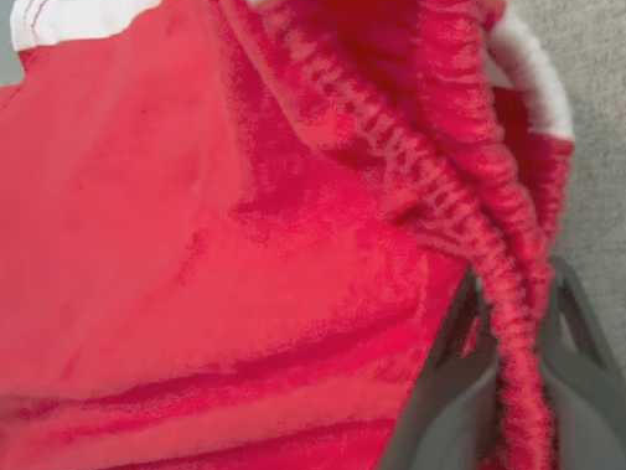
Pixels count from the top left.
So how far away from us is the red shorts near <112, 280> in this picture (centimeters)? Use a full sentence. The z-distance from the camera to the red shorts near <112, 280> is 19.1 cm.
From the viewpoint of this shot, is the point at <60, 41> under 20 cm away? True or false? False
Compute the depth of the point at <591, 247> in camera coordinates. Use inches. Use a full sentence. The point at <591, 247> lies at roughly 4.5 in from the camera.
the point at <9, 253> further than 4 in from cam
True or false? True
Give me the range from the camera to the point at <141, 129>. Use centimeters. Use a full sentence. Relative to the camera, the point at <141, 129> sits at a depth of 20.7 cm.
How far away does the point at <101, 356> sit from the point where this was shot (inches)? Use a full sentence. The range from the camera to the point at <101, 356> is 6.9 in.
